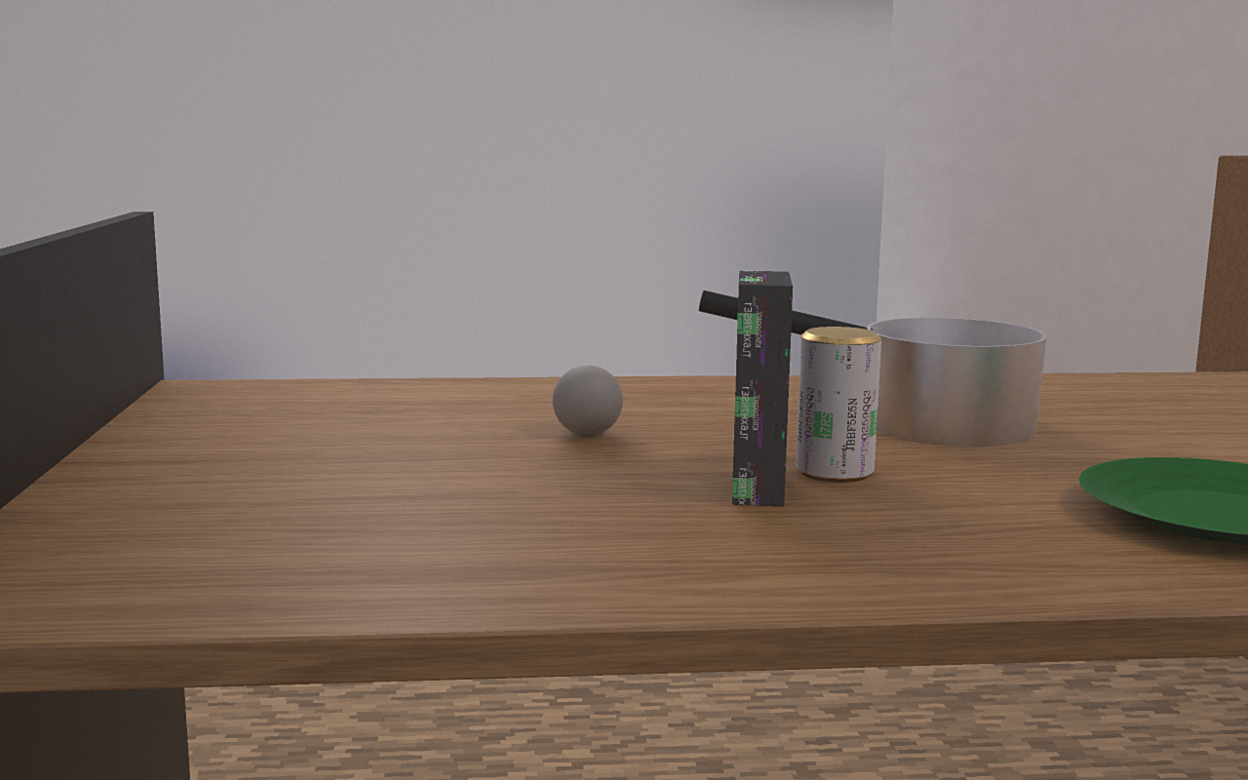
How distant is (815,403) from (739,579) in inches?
10.20

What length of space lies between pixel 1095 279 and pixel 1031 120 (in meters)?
0.74

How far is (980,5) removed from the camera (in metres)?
5.45

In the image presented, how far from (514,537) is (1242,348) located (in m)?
2.49

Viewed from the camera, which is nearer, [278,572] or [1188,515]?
[278,572]

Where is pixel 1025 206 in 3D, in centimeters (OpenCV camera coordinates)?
(163.7, -75.0, 526.0)

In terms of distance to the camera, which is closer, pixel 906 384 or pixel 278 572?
pixel 278 572

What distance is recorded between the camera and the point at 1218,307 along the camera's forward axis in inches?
118.72

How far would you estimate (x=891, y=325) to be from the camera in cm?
132.2

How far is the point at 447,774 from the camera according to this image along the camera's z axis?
2372 millimetres

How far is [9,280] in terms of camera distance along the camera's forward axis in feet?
3.28

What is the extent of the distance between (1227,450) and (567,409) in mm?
611

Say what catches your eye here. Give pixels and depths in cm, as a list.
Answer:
- pot (944,376): 118.6 cm
- ball (587,400): 118.5 cm

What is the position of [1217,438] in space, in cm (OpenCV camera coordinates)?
(57.1, 4.6, 124.0)

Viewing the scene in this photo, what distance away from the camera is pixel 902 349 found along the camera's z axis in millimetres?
1204

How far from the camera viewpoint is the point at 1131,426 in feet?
4.21

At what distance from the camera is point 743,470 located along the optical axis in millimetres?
1004

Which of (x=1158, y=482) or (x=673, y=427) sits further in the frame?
(x=673, y=427)
